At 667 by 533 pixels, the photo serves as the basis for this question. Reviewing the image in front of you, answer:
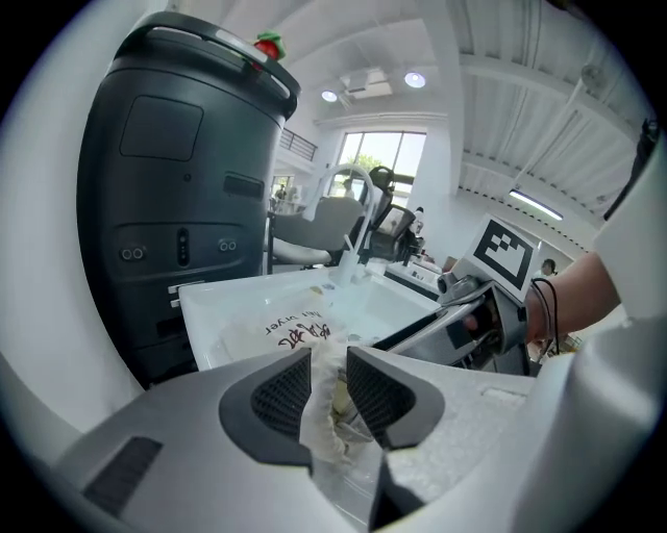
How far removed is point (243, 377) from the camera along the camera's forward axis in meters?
0.061

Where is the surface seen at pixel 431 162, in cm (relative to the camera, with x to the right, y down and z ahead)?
(285.2, -299.6, 356.3)

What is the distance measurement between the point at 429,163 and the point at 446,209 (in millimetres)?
1439

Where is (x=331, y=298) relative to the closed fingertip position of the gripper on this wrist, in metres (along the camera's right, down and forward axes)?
(-0.008, 0.039, 0.360)

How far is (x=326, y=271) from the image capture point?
54.7cm

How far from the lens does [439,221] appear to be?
3.757 metres

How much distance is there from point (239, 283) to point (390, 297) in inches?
20.58

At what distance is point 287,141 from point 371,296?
690.4cm

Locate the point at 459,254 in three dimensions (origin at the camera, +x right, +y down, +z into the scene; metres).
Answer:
(3.373, -0.351, 3.519)

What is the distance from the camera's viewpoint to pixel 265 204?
455 millimetres

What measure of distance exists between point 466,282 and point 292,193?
253.97 inches

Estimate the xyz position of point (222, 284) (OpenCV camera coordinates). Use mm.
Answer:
(-226, 35, 288)

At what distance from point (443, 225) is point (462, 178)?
1.314 metres

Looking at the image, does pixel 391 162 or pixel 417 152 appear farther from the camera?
pixel 391 162

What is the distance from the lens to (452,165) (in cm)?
226.8

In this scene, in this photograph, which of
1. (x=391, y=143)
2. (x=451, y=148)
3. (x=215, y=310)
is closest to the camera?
(x=215, y=310)

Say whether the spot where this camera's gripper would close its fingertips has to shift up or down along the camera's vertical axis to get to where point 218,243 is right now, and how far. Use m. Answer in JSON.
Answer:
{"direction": "up", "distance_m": 0.118}

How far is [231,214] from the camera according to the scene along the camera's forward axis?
1.186 feet

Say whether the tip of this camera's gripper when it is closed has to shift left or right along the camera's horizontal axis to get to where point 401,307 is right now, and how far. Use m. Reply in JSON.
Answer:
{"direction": "right", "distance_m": 0.260}

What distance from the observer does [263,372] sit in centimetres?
6.7

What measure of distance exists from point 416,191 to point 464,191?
4.386 feet

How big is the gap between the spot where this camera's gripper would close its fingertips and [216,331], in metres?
0.208

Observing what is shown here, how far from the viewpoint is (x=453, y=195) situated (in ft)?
11.156

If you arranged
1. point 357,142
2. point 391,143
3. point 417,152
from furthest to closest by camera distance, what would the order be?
point 357,142 → point 391,143 → point 417,152

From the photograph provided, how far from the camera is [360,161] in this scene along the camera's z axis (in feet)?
17.641

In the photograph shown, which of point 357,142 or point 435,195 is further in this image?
point 357,142

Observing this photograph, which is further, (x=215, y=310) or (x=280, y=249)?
(x=280, y=249)
